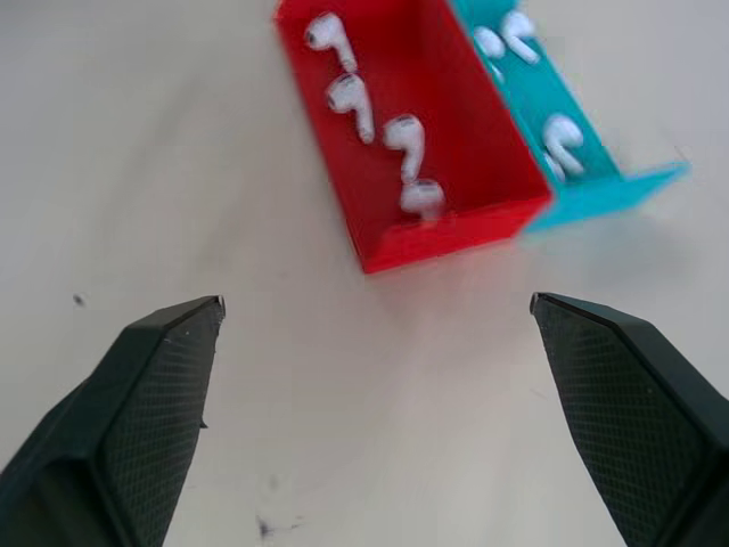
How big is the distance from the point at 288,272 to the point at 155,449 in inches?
4.75

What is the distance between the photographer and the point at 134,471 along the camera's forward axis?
6.2 centimetres

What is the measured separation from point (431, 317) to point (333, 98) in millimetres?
111

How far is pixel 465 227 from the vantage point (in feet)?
0.59

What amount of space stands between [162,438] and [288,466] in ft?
0.29

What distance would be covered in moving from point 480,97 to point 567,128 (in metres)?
0.06

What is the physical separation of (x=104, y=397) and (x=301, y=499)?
0.10 metres

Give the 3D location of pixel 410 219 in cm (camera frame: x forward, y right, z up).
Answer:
(20.3, 2.4, 2.3)

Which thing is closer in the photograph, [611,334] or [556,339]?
[611,334]

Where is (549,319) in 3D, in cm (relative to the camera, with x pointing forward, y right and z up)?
(9.7, 4.2, -1.1)

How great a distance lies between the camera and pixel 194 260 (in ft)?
0.59

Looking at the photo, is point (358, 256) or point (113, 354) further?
point (358, 256)

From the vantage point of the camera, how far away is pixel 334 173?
0.21 metres

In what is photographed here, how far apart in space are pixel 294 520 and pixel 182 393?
8.9 cm

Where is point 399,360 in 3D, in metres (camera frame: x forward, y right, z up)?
(0.177, 0.017, -0.035)

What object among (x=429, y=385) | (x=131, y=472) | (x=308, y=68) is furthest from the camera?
(x=308, y=68)

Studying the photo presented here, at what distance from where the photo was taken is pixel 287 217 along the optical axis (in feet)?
0.64

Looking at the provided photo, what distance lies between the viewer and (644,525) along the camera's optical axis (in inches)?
2.59

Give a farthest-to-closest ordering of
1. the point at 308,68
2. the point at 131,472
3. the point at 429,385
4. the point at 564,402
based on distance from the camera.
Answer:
1. the point at 308,68
2. the point at 429,385
3. the point at 564,402
4. the point at 131,472

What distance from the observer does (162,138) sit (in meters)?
0.20

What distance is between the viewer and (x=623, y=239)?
22.0cm

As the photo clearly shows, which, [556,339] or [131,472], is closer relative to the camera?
[131,472]

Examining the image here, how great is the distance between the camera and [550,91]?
24.8 centimetres
